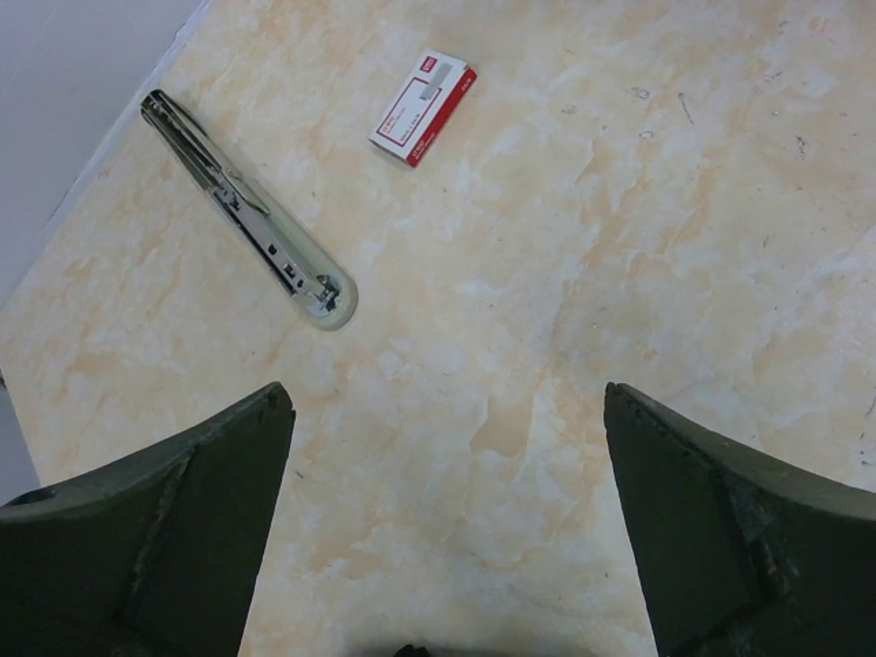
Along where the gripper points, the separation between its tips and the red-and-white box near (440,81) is 0.24 meters.
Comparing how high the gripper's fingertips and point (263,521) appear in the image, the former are higher.
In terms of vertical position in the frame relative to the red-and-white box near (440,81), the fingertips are further down.
